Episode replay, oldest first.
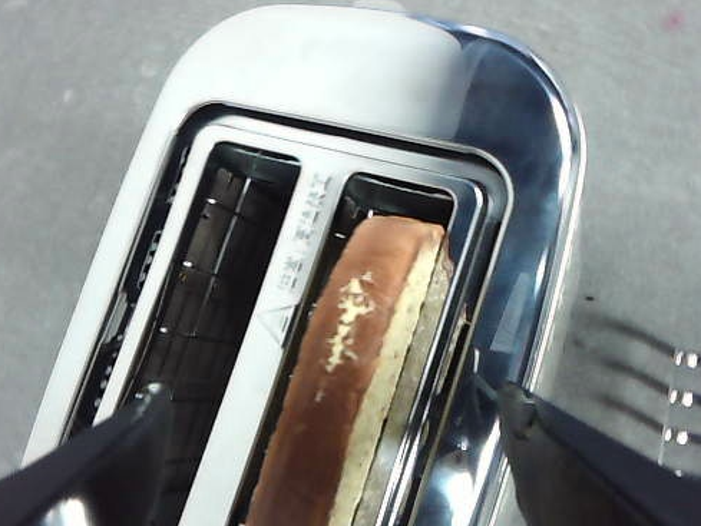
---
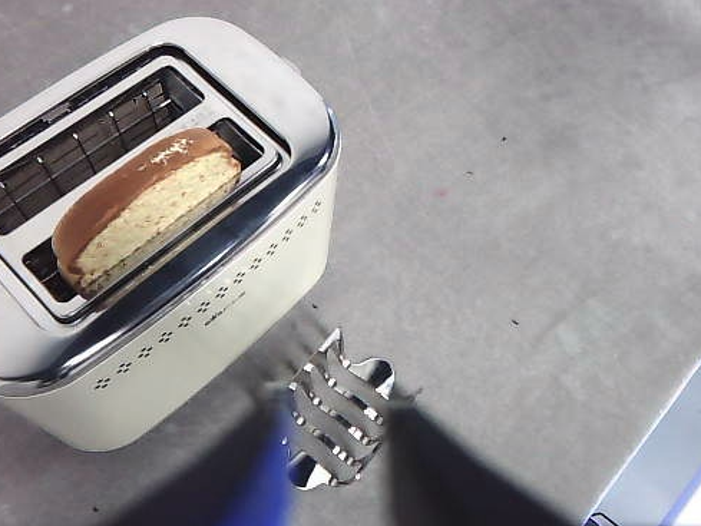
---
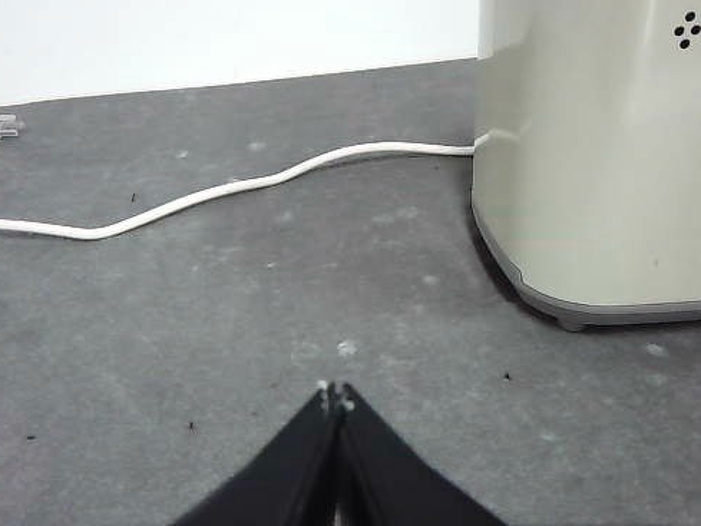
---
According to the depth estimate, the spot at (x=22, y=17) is 0.68 meters from the camera.
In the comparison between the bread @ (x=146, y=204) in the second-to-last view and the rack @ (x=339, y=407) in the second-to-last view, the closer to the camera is the bread.
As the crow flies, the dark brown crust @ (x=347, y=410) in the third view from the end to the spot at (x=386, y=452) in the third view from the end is 0.05 meters.
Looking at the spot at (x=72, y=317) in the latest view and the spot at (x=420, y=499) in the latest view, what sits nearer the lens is the spot at (x=420, y=499) in the latest view.
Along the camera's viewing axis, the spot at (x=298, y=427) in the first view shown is 0.15 meters out.
